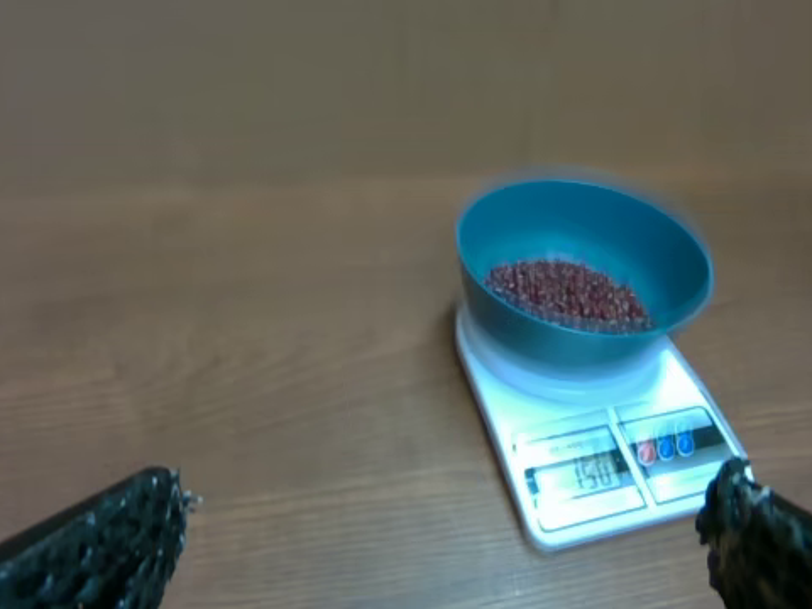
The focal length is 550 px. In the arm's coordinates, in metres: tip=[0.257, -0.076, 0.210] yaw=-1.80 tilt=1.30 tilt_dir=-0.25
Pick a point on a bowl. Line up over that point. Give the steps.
Bowl: pixel (587, 254)
Where the gripper would land: below the image
Error right in the image ≈ 0.124 m
Error up in the image ≈ 0.310 m
Image right, in the arm's axes = (cos(yaw), sin(yaw)) = (cos(-1.80), sin(-1.80)) = (-0.227, -0.974)
Image up, in the arm's axes = (-sin(yaw), cos(yaw)) = (0.974, -0.227)
Move = error right × image right + error up × image up = 0.124 × (-0.227, -0.974) + 0.310 × (0.974, -0.227) = (0.274, -0.191) m
Goal = tip + move = (0.257, -0.076) + (0.274, -0.191) = (0.531, -0.267) m
Distance to move = √(0.274² + (-0.191)²) = 0.334 m
Lined up already (within 0.02 m)? 0.334 ≥ 0.02, so no
